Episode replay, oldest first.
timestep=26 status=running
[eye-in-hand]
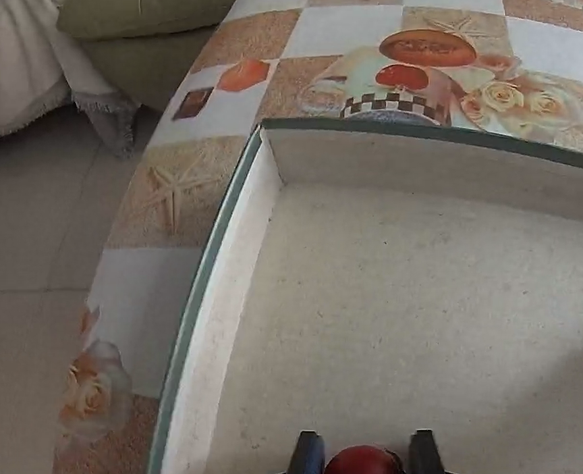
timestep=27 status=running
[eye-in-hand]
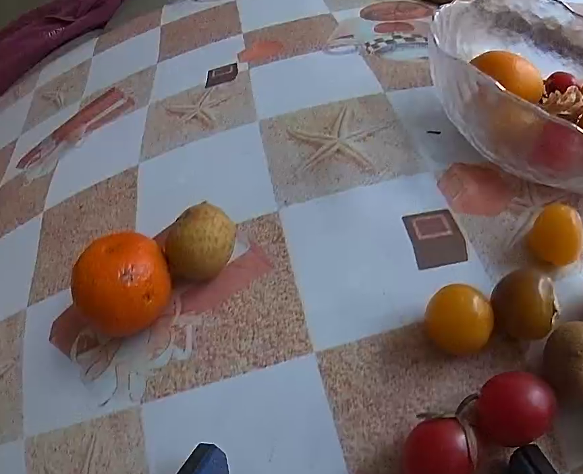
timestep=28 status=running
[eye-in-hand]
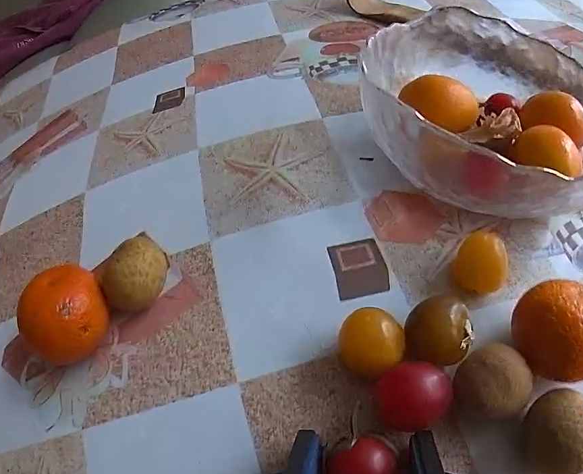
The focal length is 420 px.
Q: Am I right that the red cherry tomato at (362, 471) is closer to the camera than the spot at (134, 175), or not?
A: Yes
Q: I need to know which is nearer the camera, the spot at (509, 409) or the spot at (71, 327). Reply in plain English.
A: Looks like the spot at (509, 409).
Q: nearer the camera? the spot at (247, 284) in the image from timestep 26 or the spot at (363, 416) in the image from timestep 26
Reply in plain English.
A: Going with the spot at (363, 416) in the image from timestep 26.
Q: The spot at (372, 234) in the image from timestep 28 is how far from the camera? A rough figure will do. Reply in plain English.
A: It's 0.17 m away.
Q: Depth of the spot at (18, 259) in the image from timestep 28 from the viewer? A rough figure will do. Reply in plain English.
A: The camera is 0.19 m from the spot at (18, 259) in the image from timestep 28.
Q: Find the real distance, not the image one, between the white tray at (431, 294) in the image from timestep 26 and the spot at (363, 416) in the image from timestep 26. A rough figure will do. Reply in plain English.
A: 0.05 m or so.
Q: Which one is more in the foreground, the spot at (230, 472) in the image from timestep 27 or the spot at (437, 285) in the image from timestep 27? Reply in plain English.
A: It's the spot at (230, 472) in the image from timestep 27.
